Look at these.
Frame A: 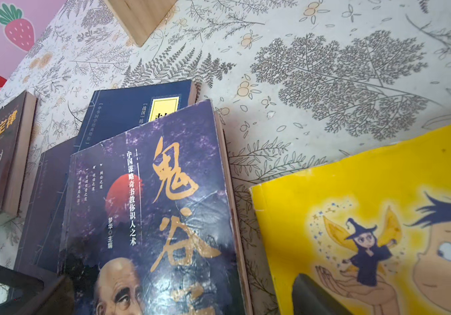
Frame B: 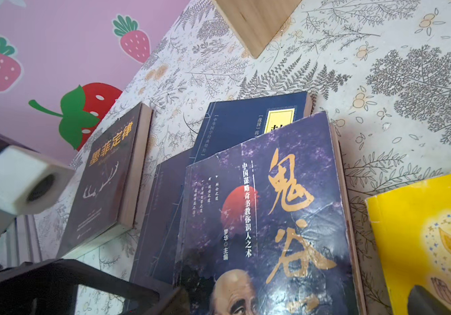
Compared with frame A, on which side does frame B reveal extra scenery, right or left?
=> left
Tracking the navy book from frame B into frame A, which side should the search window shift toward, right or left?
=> left
